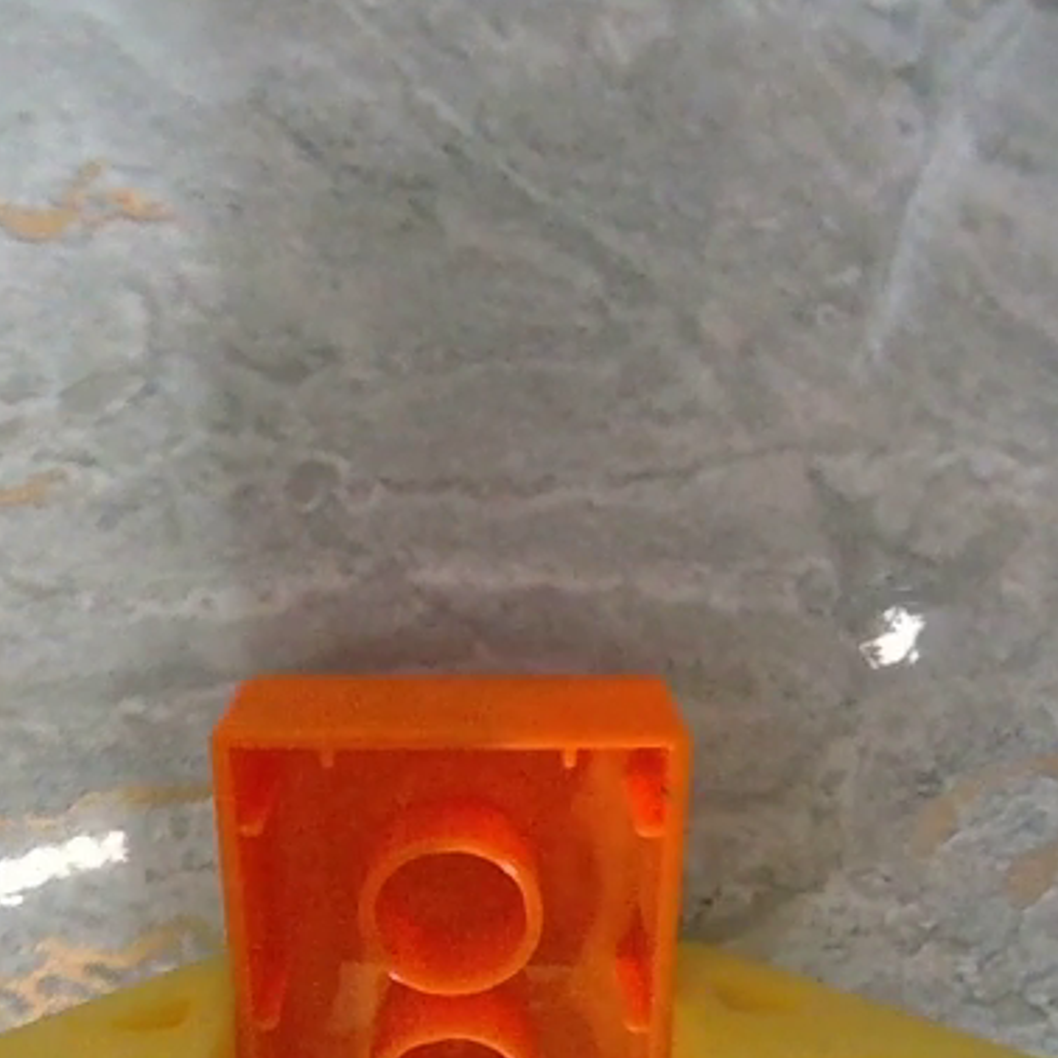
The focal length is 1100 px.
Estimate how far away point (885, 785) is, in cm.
8.9
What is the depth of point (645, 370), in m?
0.080
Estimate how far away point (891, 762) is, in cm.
8.8
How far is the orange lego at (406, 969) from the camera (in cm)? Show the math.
Real span ≈ 3.2 cm
Opposite edges: (236, 969), (673, 969)
Span in the image = 673 − 236 = 437 px
Distance from the camera = focal length × real span ÷ span in the image = 1100 × 3.2 ÷ 437 = 8.1 cm
